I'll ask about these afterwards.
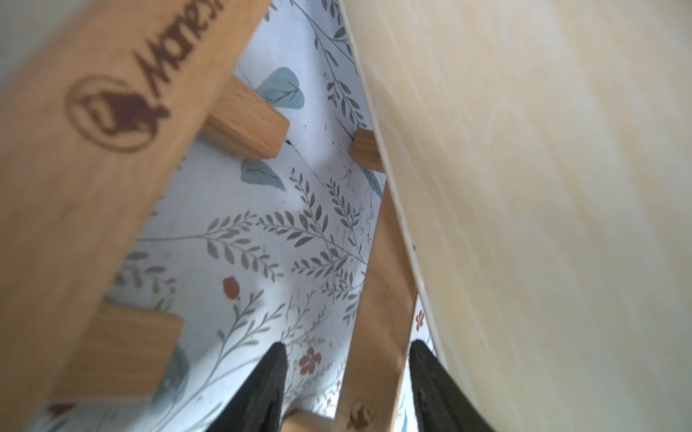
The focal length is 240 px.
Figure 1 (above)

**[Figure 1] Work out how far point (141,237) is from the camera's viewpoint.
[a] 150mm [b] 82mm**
b

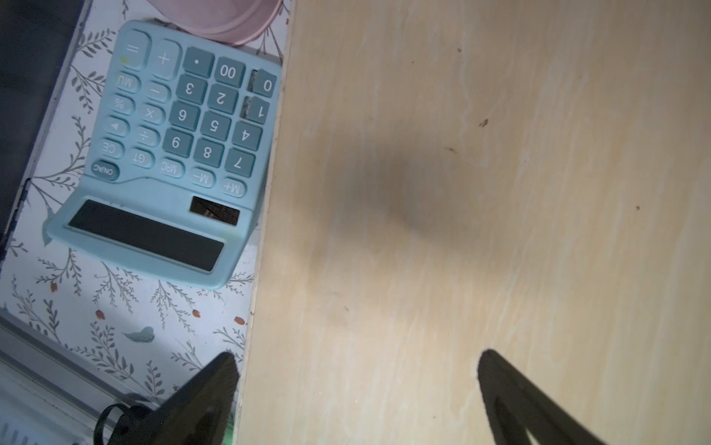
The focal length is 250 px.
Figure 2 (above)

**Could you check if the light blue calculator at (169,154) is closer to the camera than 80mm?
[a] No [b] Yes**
a

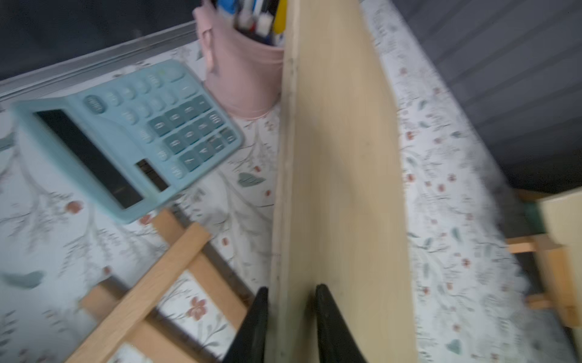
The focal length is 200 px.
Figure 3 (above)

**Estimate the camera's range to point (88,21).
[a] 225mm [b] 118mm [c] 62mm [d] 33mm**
a

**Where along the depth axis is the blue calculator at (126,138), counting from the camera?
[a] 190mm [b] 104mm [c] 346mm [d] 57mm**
a

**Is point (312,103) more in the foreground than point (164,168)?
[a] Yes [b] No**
a

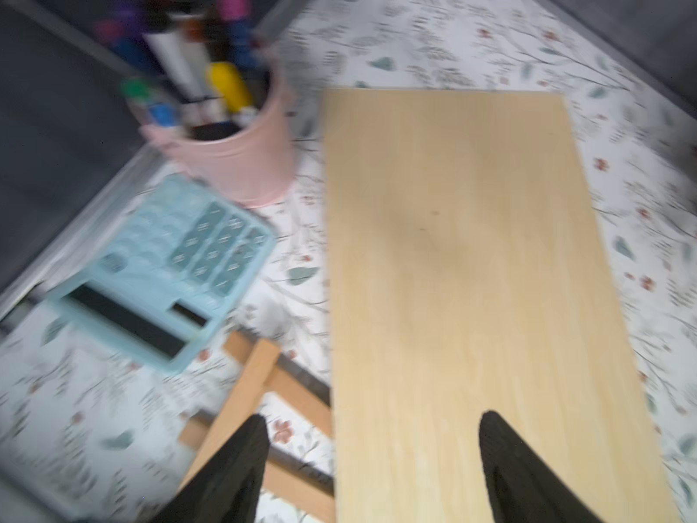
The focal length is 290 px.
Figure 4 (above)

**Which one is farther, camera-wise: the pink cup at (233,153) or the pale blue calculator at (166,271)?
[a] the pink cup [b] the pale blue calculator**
b

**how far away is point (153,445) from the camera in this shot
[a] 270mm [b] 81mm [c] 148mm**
a

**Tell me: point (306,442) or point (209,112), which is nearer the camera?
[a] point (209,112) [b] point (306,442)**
a

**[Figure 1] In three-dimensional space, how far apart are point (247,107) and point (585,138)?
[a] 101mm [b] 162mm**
a

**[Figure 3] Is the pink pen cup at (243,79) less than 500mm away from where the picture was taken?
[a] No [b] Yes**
b

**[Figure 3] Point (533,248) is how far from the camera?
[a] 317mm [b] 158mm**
a

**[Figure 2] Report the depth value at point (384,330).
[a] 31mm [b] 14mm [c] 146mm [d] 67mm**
c

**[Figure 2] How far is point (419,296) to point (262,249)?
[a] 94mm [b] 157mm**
a

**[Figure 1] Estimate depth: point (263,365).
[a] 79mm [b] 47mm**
a

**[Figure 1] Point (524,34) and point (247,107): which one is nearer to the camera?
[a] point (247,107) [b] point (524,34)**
b

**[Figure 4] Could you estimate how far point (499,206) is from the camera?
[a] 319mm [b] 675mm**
a

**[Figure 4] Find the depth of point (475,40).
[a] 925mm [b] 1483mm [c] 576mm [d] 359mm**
d

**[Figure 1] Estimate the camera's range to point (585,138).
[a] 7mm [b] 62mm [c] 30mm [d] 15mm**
b

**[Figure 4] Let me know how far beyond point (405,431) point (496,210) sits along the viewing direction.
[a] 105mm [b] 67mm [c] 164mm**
b

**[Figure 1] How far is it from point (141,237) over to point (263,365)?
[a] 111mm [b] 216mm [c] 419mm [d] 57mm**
d

